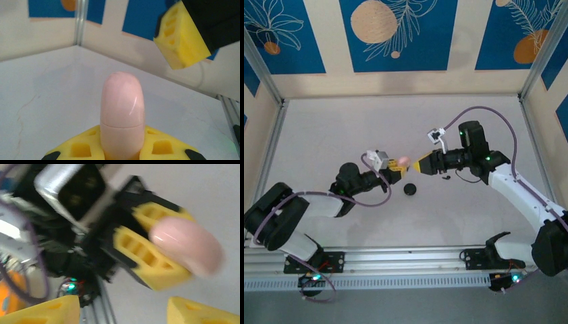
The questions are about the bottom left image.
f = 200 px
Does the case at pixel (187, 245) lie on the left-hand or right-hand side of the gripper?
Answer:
Should be right.
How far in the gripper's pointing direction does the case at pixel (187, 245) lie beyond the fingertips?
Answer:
35 millimeters more.
